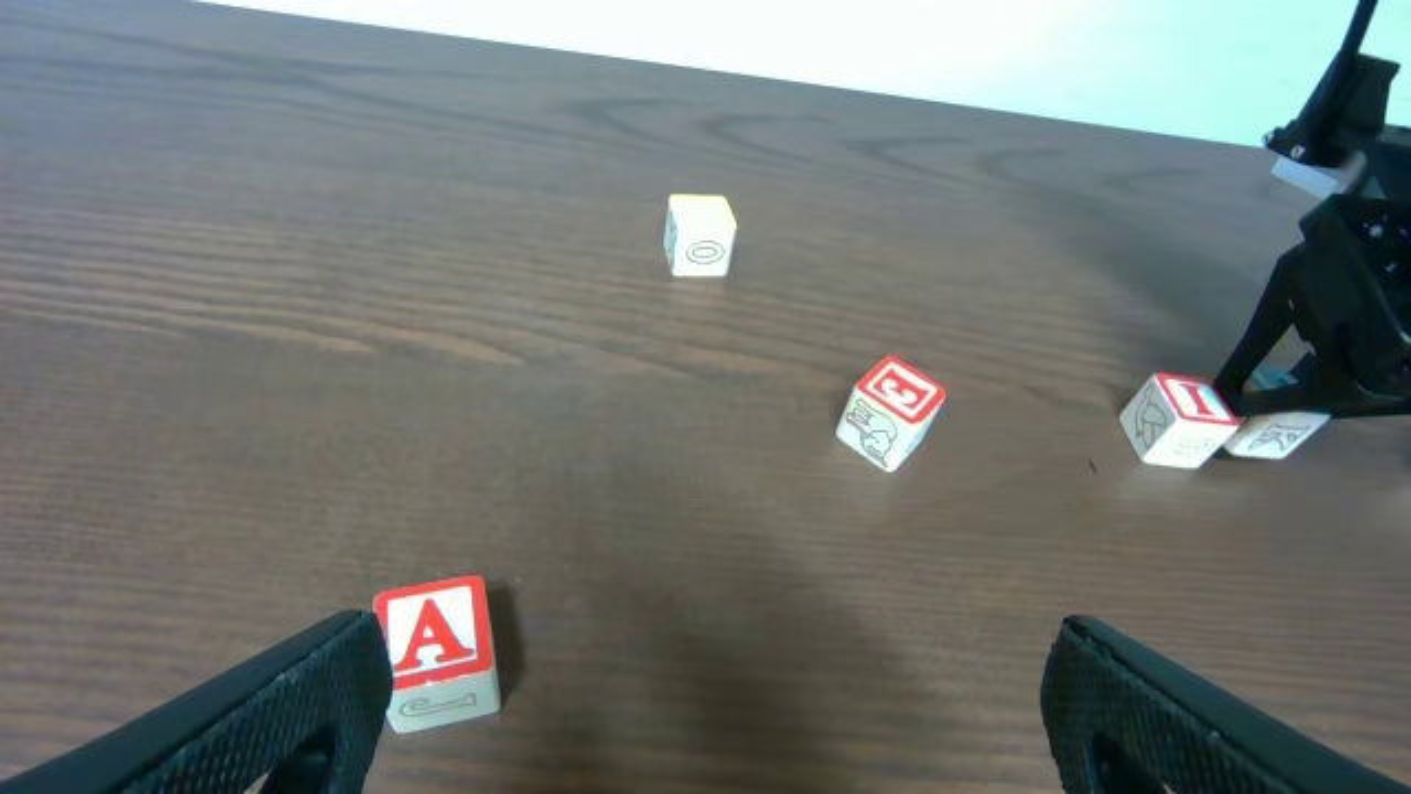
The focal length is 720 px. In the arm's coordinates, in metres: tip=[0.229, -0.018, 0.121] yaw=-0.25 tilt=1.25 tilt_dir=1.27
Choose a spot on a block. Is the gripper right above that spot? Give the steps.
Block: pixel (433, 616)
Spot straight below the gripper: below the image
Error right in the image ≈ -0.061 m
Error up in the image ≈ 0.054 m
Image right, in the arm's axes = (cos(yaw), sin(yaw)) = (cos(-0.25), sin(-0.25)) = (0.969, -0.247)
Image up, in the arm's axes = (-sin(yaw), cos(yaw)) = (0.247, 0.969)
Move = error right × image right + error up × image up = -0.061 × (0.969, -0.247) + 0.054 × (0.247, 0.969) = (-0.046, 0.067) m
Goal = tip + move = (0.229, -0.018) + (-0.046, 0.067) = (0.183, 0.049) m
Distance to move = √((-0.046)² + 0.067²) = 0.081 m
Lined up (within 0.02 m)? 0.081 ≥ 0.02, so no
